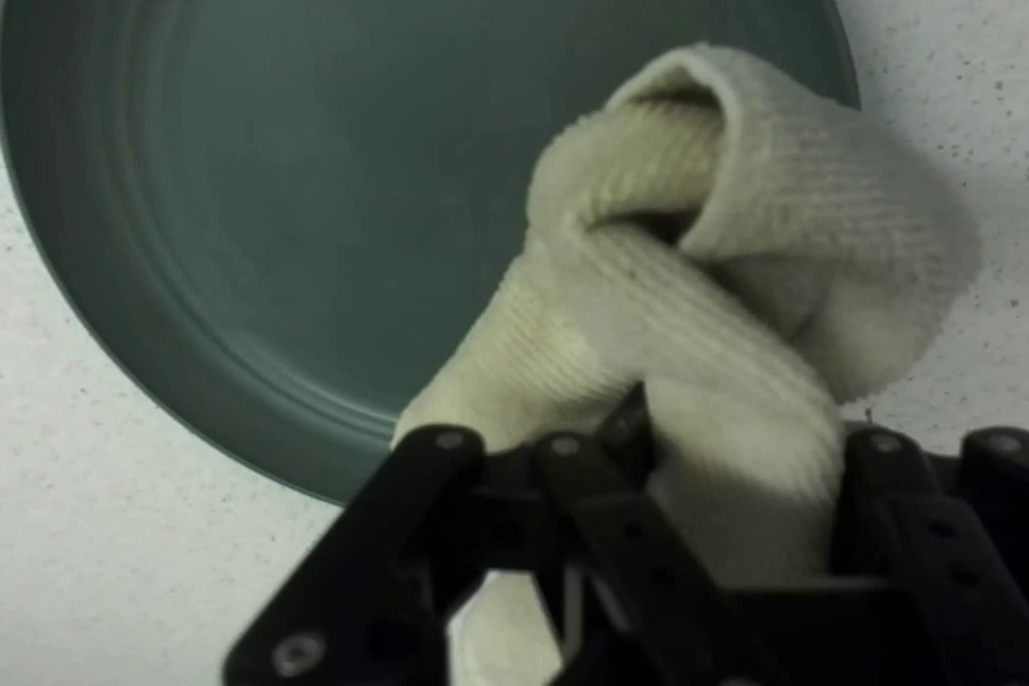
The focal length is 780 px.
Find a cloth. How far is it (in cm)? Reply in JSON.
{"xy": [745, 266], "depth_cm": 13.4}
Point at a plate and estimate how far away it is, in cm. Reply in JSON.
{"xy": [289, 90], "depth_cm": 24.3}
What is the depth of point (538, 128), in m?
0.243
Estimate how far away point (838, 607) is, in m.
0.091
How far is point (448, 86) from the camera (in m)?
0.239
